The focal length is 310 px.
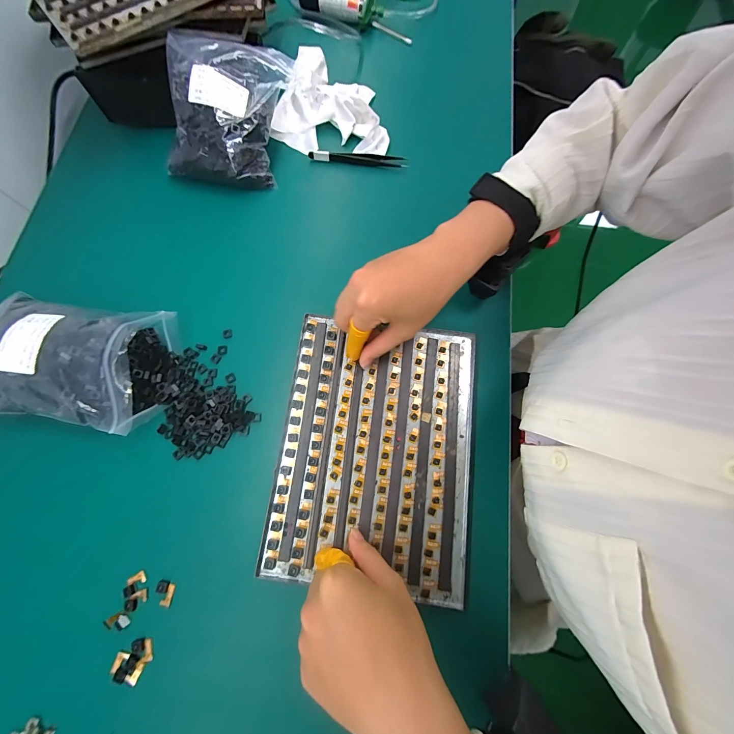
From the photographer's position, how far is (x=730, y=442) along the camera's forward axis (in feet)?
0.491

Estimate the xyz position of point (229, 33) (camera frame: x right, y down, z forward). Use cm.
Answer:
(-15.7, -38.1, 35.7)

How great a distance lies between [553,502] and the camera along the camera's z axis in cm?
22.2

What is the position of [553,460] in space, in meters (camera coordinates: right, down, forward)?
(0.132, 0.067, 0.222)

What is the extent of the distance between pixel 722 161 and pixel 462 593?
0.350 metres

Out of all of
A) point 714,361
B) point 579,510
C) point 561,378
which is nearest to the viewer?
point 714,361

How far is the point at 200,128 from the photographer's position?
35.2 cm

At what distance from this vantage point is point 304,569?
279 mm

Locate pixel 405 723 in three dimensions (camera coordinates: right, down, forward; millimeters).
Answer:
(20, 185, 163)

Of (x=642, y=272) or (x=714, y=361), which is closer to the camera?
(x=714, y=361)

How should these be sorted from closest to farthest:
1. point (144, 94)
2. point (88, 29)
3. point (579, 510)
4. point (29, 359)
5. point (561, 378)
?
1. point (579, 510)
2. point (561, 378)
3. point (29, 359)
4. point (88, 29)
5. point (144, 94)

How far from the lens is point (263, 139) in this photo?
37.1 cm

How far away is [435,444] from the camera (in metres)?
0.304

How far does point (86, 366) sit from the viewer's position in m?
0.296

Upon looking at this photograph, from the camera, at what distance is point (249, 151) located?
1.195 ft

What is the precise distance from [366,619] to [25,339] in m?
0.348

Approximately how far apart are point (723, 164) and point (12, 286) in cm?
66.8

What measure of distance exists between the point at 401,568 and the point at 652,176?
367 millimetres

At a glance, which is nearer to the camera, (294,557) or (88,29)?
(294,557)

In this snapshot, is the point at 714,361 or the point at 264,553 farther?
the point at 264,553

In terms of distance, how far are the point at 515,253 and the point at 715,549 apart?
23.9 cm

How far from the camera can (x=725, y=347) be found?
0.505 feet

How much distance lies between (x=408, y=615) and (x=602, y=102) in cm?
40.0
